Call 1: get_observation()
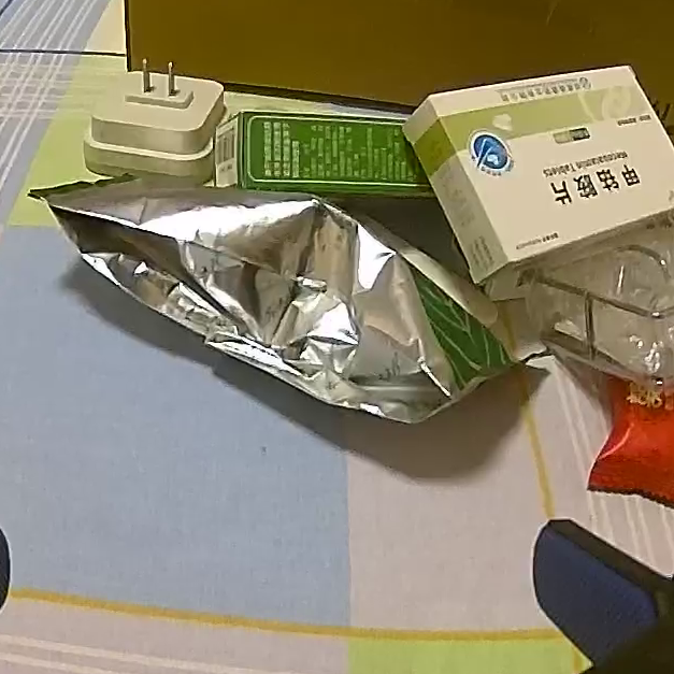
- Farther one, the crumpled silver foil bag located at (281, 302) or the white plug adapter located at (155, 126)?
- The white plug adapter is more distant.
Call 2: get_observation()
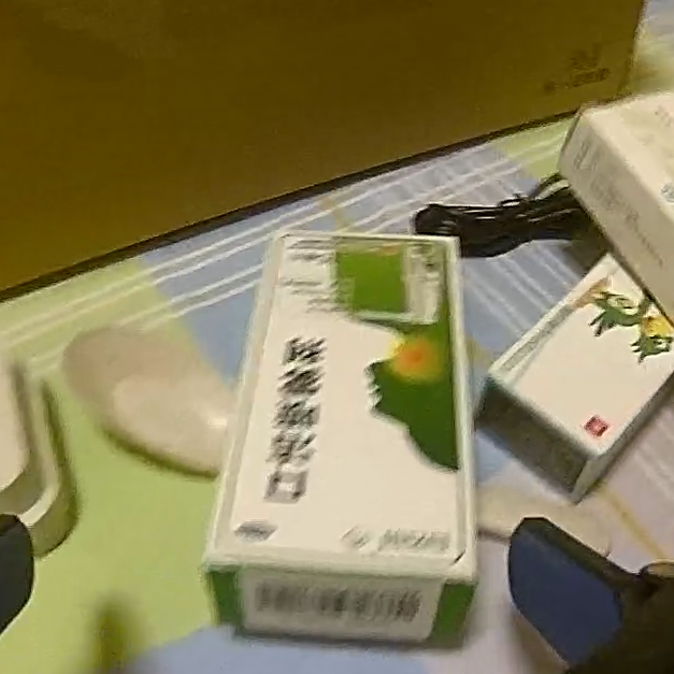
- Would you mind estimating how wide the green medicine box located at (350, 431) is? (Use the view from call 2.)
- I'd estimate 5.5cm.
